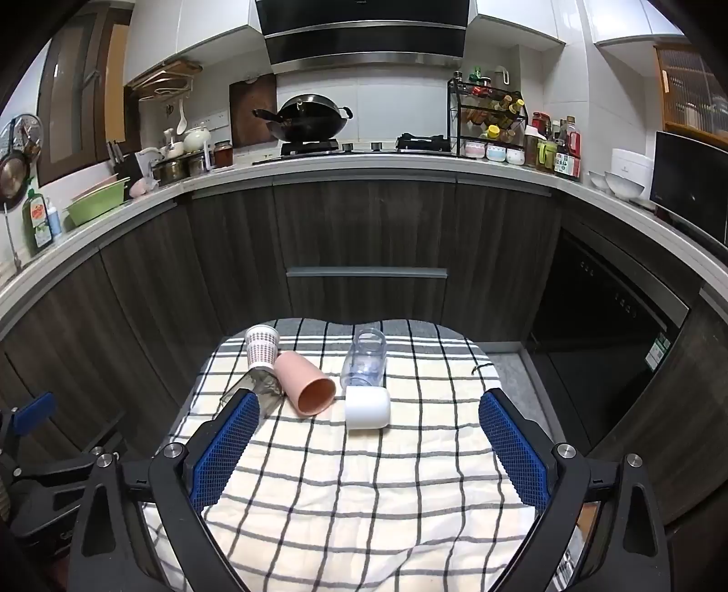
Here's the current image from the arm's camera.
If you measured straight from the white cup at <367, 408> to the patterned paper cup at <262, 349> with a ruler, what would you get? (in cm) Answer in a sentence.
The estimated distance from the patterned paper cup at <262, 349> to the white cup at <367, 408> is 23.4 cm.

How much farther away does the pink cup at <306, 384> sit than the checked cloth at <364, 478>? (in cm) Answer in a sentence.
The depth of the pink cup at <306, 384> minus the depth of the checked cloth at <364, 478> comes out to 5.9 cm.

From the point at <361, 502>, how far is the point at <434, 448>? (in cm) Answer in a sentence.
The Euclidean distance from the point at <361, 502> to the point at <434, 448> measures 13.8 cm.

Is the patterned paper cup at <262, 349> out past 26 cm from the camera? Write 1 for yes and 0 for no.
1

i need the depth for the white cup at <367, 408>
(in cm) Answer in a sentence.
The white cup at <367, 408> appears at a camera distance of 38.9 cm.

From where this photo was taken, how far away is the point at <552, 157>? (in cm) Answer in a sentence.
The range from the camera to the point at <552, 157> is 78.9 cm.

